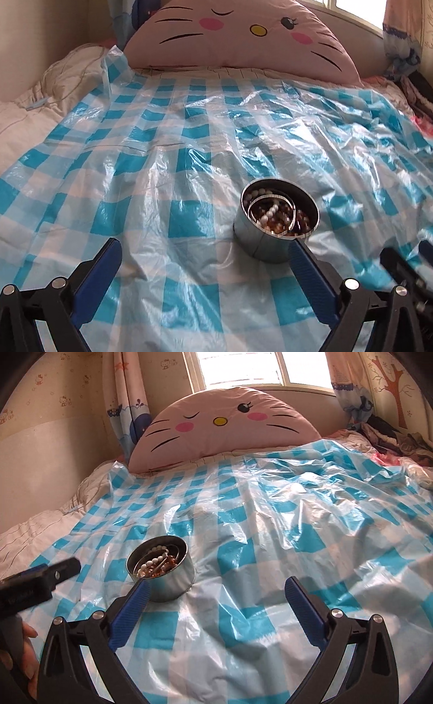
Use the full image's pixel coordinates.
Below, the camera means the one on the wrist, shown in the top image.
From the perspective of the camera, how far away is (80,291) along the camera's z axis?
58 mm

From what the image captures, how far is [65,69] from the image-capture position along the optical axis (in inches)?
20.81

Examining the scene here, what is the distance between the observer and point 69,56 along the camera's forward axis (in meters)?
0.562

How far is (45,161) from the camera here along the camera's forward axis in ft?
0.889

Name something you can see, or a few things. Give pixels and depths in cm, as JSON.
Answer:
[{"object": "pink cat-face cushion", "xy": [238, 28], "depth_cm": 69.5}, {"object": "blue-checked plastic sheet", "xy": [152, 178], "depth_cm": 28.6}, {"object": "metal tin", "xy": [275, 222], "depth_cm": 22.6}]

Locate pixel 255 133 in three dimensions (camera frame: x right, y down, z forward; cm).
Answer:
(7.9, -8.8, 41.3)

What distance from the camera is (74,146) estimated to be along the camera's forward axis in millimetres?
333

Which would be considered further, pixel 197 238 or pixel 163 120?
pixel 163 120

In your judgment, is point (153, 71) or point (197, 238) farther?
point (153, 71)

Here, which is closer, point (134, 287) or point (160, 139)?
point (134, 287)

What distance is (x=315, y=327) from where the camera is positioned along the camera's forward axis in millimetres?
145

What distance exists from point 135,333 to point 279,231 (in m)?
0.176

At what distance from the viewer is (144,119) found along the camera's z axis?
46.4 centimetres

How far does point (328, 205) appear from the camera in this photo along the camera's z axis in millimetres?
269

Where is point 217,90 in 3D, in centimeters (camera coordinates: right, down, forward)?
(0.7, -28.9, 65.8)

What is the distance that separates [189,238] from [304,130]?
34.8 cm

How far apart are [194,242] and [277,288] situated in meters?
0.106

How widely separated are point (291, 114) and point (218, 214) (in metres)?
0.379
